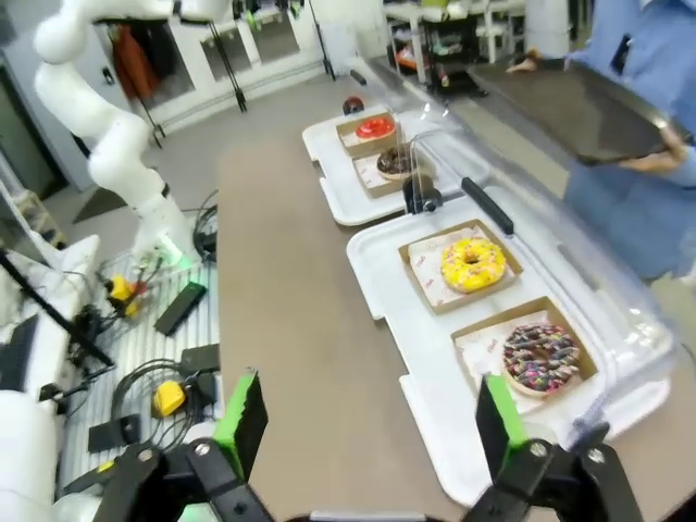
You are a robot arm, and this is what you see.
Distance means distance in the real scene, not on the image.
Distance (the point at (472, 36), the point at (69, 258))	330.0 cm.
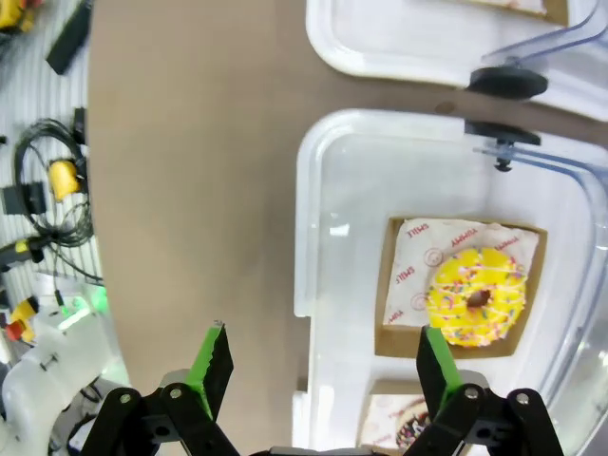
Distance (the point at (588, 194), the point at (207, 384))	34.7 cm.
